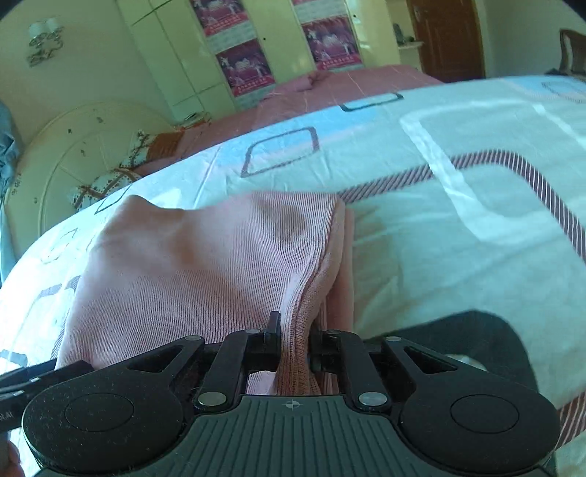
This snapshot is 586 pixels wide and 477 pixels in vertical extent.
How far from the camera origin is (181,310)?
151 millimetres

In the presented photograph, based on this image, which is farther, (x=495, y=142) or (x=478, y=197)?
(x=495, y=142)

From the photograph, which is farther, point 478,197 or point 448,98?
point 448,98

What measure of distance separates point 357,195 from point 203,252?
143 mm

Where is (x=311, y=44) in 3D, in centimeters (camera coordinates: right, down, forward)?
(15.2, -167.8, 172.7)

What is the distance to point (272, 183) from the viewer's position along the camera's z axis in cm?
30.3

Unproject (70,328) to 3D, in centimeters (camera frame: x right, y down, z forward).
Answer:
(-16.3, 5.5, 14.6)

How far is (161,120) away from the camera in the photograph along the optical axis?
6.391 ft

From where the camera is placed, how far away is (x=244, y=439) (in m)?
0.044

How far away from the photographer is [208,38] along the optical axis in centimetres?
165.3

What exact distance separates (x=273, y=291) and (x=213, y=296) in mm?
37

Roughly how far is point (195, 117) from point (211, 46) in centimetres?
66.8

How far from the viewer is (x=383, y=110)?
345 millimetres

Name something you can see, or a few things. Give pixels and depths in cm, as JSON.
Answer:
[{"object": "white headboard", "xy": [73, 165], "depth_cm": 107.1}]

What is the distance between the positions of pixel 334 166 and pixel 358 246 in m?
0.122

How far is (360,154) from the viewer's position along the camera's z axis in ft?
0.929

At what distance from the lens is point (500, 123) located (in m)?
0.237

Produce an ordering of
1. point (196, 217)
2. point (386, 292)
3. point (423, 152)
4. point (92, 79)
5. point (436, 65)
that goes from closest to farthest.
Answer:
1. point (386, 292)
2. point (196, 217)
3. point (423, 152)
4. point (92, 79)
5. point (436, 65)
